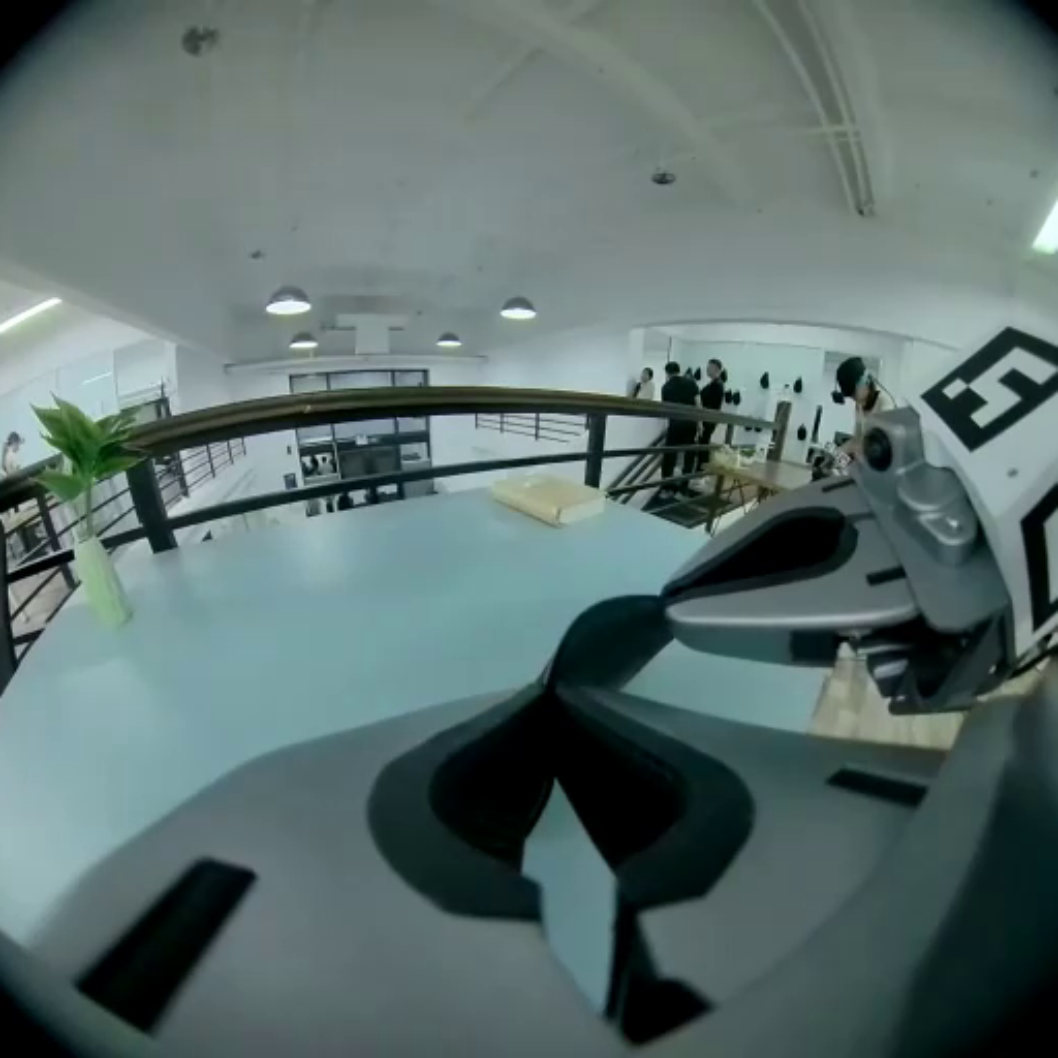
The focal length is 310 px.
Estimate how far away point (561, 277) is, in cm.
401.9
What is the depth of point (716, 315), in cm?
294.2
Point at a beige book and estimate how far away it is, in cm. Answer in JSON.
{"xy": [556, 501], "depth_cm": 60.9}
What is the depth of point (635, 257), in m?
3.145
